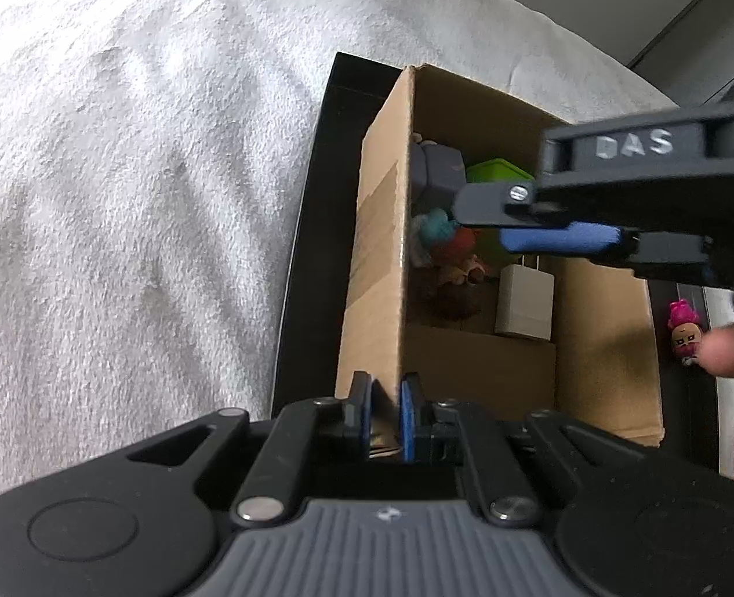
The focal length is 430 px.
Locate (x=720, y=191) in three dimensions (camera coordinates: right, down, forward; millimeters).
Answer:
(77, -23, 69)

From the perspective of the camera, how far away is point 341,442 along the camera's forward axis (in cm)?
9.6

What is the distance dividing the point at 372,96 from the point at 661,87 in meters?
1.521

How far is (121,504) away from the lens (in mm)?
57

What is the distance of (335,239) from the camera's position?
261mm

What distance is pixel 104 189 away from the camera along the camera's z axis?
0.230 metres

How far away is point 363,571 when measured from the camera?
0.049 metres

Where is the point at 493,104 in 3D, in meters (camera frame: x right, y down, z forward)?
(0.072, -0.111, 0.224)

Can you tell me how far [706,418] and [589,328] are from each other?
0.722 ft

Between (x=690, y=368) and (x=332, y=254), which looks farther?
(x=690, y=368)

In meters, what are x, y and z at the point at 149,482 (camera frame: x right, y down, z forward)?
(-0.038, 0.032, 0.064)

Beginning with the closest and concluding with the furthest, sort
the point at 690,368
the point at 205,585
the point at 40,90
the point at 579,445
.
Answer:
the point at 205,585 → the point at 579,445 → the point at 40,90 → the point at 690,368

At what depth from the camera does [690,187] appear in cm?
7.3

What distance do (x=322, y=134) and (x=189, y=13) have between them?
0.203 m

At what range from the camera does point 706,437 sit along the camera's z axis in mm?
301

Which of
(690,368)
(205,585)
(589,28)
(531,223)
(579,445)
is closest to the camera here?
(205,585)

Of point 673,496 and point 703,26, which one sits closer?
point 673,496

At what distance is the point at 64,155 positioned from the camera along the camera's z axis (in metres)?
0.227

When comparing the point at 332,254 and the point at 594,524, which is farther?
the point at 332,254

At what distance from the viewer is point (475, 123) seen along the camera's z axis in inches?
9.50

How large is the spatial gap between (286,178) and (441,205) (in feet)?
0.334

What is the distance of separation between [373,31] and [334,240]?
0.251 m

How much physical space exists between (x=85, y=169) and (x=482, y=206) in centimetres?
24.5
